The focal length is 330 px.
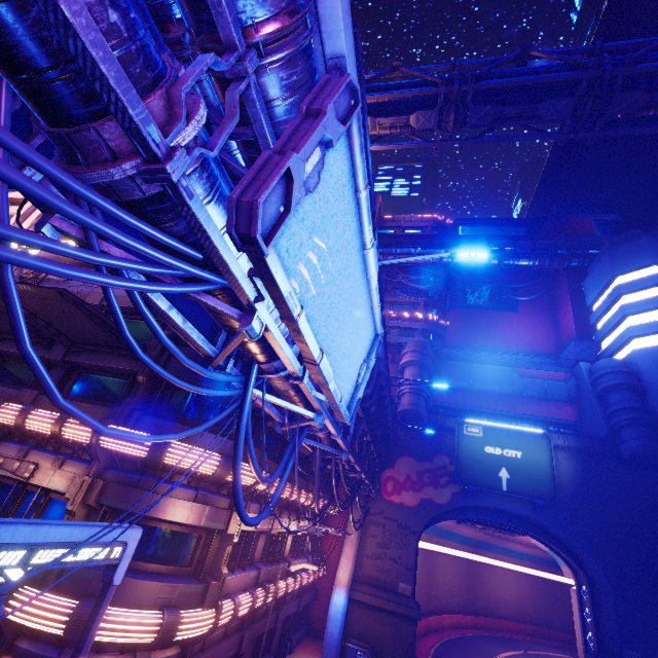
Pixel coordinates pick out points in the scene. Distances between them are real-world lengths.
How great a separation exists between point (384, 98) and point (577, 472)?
3098 cm

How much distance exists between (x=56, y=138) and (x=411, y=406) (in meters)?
27.9

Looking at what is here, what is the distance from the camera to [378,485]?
2922cm

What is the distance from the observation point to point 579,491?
2628 cm

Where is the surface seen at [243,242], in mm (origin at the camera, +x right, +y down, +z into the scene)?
(-935, -946, 3582)

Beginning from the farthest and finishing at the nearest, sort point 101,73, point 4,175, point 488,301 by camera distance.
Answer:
point 488,301
point 101,73
point 4,175

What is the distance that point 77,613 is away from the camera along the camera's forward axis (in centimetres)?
905

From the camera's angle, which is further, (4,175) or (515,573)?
(515,573)

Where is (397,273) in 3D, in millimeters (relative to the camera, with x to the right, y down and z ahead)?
(11287, -9080, 54312)

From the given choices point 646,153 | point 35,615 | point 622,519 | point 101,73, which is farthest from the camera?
point 646,153

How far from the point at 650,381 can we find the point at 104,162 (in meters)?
39.6

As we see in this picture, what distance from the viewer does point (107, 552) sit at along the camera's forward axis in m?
6.28

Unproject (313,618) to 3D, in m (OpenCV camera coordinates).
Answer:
(-1.30, 23.63, 26.86)

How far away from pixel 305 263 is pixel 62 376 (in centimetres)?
1519

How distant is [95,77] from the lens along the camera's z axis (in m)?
2.51

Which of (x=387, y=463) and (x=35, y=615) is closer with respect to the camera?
(x=35, y=615)

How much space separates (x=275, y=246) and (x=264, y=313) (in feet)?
5.09

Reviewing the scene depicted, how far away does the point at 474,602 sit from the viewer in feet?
152

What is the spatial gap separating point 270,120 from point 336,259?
7.86 feet

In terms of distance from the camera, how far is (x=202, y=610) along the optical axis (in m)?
11.2

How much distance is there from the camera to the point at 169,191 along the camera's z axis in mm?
3350

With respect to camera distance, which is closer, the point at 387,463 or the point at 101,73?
the point at 101,73

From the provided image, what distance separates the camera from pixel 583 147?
5709 centimetres
